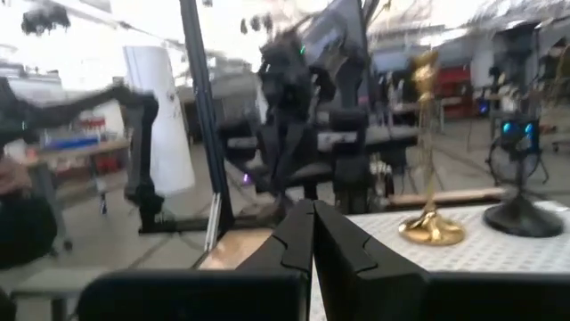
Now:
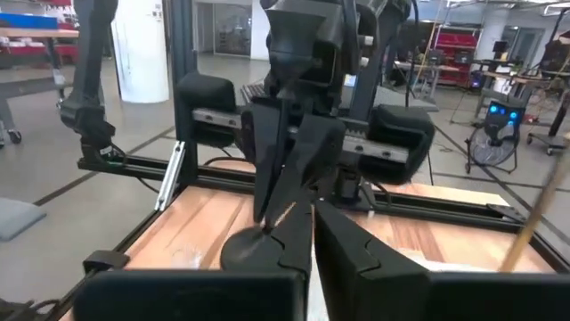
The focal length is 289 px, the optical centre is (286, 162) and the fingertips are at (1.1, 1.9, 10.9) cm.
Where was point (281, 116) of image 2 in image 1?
[276, 131]
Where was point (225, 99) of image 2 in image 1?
[246, 131]
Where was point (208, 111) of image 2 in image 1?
[236, 138]
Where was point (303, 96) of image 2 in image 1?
[286, 116]
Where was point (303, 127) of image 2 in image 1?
[289, 133]
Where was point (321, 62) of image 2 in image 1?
[291, 96]
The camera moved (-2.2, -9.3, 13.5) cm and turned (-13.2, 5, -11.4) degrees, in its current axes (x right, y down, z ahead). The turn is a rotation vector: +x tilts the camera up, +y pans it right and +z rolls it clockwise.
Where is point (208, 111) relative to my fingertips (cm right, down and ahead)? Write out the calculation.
In image 1: (236, 138)
Lens distortion: small
Corrected for the turn = (236, 138) rotated by (13.2, -5, 11.4) degrees = (219, 55)
Parallax in y = 55 − 111 = -56 px
Pixels from centre = 55 − 162 = -107 px
Depth = (focal length × move down − pixels from centre × move ahead) / parallax = (289 × (-9.3) − (-107) × 13.5) / (-56) = (-2687.7 − (-1444.5)) / (-56) = -1243.2 / (-56) = 22.2 cm
Right of the camera = (x − centre x) × depth / focal length = (208 − 286) × 22.2 / 289 = -6.0 cm
Down from the camera = (y − centre y) × depth / focal length = (111 − 162) × 22.2 / 289 = -3.9 cm
Offset = (right, down, depth) − fingertips = (-6.0, -3.9, 22.2) − (1.1, 1.9, 10.9) = (-7.1, -5.8, 11.3) cm
Is that point where the fingertips would close? no
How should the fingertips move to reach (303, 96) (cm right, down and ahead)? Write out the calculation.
In image 1: (286, 116)
Lens distortion: small
Corrected for the turn = (286, 116) rotated by (13.2, -5, 11.4) degrees = (277, 42)
Parallax in y = 42 − 96 = -54 px
Pixels from centre = 42 − 162 = -120 px
Depth = (focal length × move down − pixels from centre × move ahead) / parallax = (289 × (-9.3) − (-120) × 13.5) / (-54) = (-2687.7 − (-1620)) / (-54) = -1067.7 / (-54) = 19.8 cm
Right of the camera = (x − centre x) × depth / focal length = (303 − 286) × 19.8 / 289 = 1.2 cm
Down from the camera = (y − centre y) × depth / focal length = (96 − 162) × 19.8 / 289 = -4.5 cm
Offset = (right, down, depth) − fingertips = (1.2, -4.5, 19.8) − (1.1, 1.9, 10.9) = (0.1, -6.4, 8.9) cm
Is that point where the fingertips would close? no
